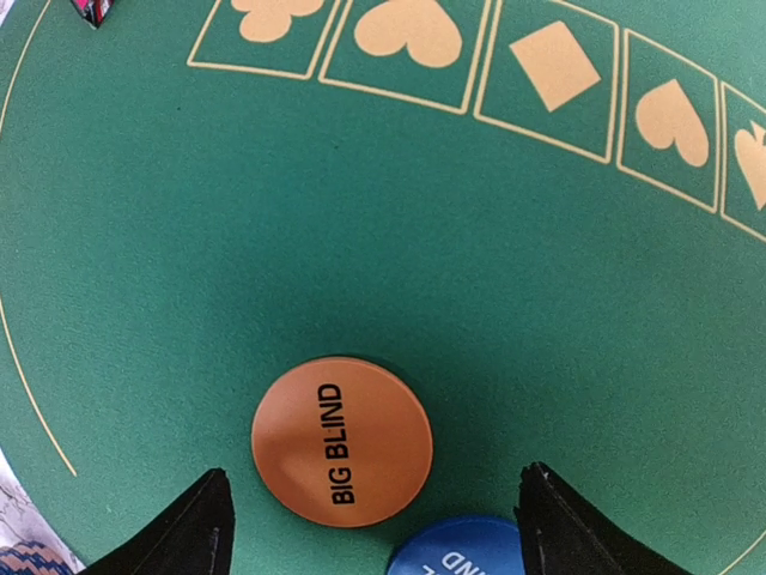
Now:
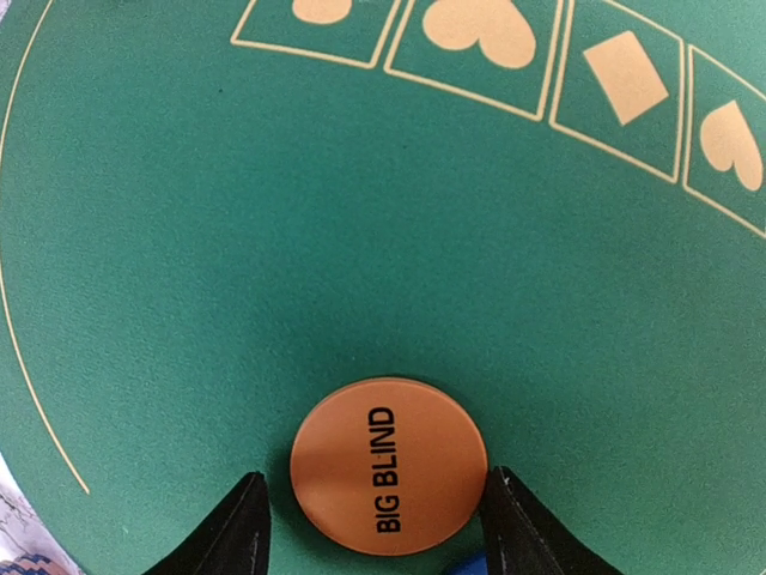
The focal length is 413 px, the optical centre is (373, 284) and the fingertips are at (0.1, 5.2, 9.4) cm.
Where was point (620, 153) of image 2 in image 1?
[547, 138]
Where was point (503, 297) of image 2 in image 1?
[431, 279]
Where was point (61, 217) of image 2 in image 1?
[47, 226]
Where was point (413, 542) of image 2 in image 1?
[368, 513]
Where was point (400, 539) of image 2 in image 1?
[355, 511]
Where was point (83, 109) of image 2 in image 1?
[63, 130]
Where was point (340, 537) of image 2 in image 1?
[300, 509]
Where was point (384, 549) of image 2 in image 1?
[341, 520]
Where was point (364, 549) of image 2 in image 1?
[322, 520]
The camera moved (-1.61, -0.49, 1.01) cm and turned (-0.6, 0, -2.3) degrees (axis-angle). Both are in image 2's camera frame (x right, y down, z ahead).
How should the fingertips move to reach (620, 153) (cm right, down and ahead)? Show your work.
Match in image 1: (547, 138)
Lens distortion: too large to triangulate
Estimated depth ≈ 9.4 cm
Right of the camera ≈ 6.7 cm
Down from the camera ≈ -3.5 cm
Offset = (right, down, depth) − fingertips = (6.7, -3.5, 9.4) − (0.1, 5.2, 9.4) = (6.6, -8.7, 0.0) cm
Between the fingers? no
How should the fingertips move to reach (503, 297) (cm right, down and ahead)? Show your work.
Match in image 1: (431, 279)
Lens distortion: small
Without the rotation = (431, 279) rotated by (0.6, 0, 2.3) degrees = (431, 277)
Disparity in x = 431 − 503 = -72 px
Pixels from centre = 431 − 373 = 58 px
Depth = (focal length × move right − pixels from centre × move ahead) / disparity = (413 × (-1.61) − 58 × 1.01) / (-72) = (-664.93 − 58.58) / (-72) = -723.51 / (-72) = 10.0 cm
Right of the camera = (x − centre x) × depth / focal length = (503 − 373) × 10.0 / 413 = 3.1 cm
Down from the camera = (y − centre y) × depth / focal length = (297 − 284) × 10.0 / 413 = 0.3 cm
Offset = (right, down, depth) − fingertips = (3.1, 0.3, 10.0) − (0.1, 5.2, 9.4) = (3.0, -4.9, 0.6) cm
Between the fingers? no
